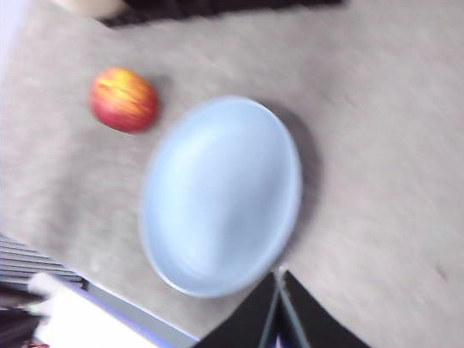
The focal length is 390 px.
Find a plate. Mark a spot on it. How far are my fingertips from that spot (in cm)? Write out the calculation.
Where the fingertips would meet: at (280, 281), depth ≈ 13.4 cm
Plate: at (222, 195), depth ≈ 41.2 cm
Ahead = object depth − fingertip depth = 41.2 − 13.4 = 27.8 cm
Right of the fingertips ≈ -6.3 cm
Down from the fingertips ≈ -3.7 cm
Distance = √(ahead² + right² + down²) = √(27.8² + (-6.3)² + (-3.7)²) = 28.7 cm
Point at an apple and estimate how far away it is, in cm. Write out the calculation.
Position in the image: (123, 100)
Edges: (111, 128), (137, 74)
Size in the image = √((137 − 111)² + (128 − 74)²) = 60 px
True size ≈ 7.0 cm
Depth = focal length × true size / size in the image = 390 × 7.0 / 60 = 45.5 cm
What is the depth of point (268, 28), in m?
0.428
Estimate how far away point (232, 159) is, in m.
0.416
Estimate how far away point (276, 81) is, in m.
0.406
